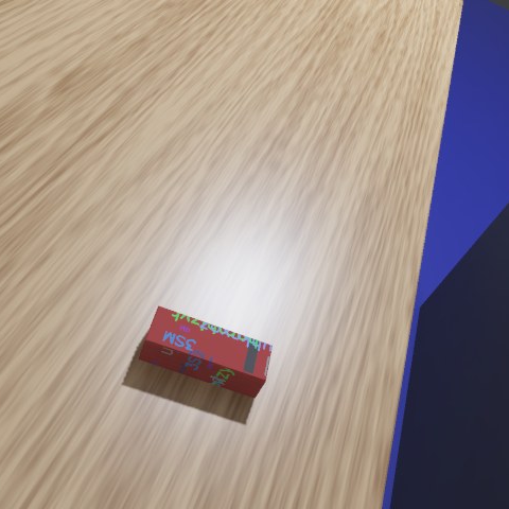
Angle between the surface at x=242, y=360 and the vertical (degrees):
90
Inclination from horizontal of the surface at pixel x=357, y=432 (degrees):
0
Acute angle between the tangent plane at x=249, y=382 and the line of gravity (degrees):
1
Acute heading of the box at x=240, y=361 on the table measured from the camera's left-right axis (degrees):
10
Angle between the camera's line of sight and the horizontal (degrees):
43
